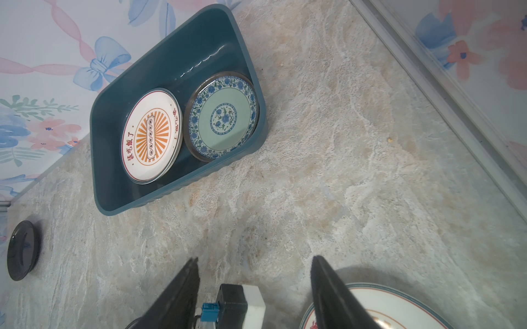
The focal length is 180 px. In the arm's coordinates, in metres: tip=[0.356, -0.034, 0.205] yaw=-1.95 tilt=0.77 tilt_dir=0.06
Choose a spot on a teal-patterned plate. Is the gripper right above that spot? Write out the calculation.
Teal-patterned plate: pixel (220, 118)
Going straight down, the gripper lands at: (297, 228)
Gap right in the image ~ -0.120 m
Gap up in the image ~ 0.173 m
Image right, in the arm's axes = (cos(yaw), sin(yaw)) = (cos(-1.95), sin(-1.95)) = (-0.370, -0.929)
Image up, in the arm's axes = (-sin(yaw), cos(yaw)) = (0.929, -0.370)
Move = gap right * image right + gap up * image up = -0.120 * (-0.370, -0.929) + 0.173 * (0.929, -0.370) = (0.205, 0.047) m
Goal = tip + move = (0.356, -0.034) + (0.205, 0.047) = (0.561, 0.013) m
Distance to move = sqrt(0.205**2 + 0.047**2) = 0.210 m
Lined up (within 0.02 m)? 0.210 >= 0.02, so no
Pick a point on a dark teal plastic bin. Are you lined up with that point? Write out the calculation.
Dark teal plastic bin: pixel (204, 49)
Going straight down, the gripper lands at: (297, 228)
Gap right in the image ~ -0.155 m
Gap up in the image ~ 0.308 m
Image right, in the arm's axes = (cos(yaw), sin(yaw)) = (cos(-1.95), sin(-1.95)) = (-0.370, -0.929)
Image up, in the arm's axes = (-sin(yaw), cos(yaw)) = (0.929, -0.370)
Move = gap right * image right + gap up * image up = -0.155 * (-0.370, -0.929) + 0.308 * (0.929, -0.370) = (0.343, 0.030) m
Goal = tip + move = (0.356, -0.034) + (0.343, 0.030) = (0.699, -0.004) m
Distance to move = sqrt(0.343**2 + 0.030**2) = 0.344 m
Lined up (within 0.02 m)? 0.344 >= 0.02, so no
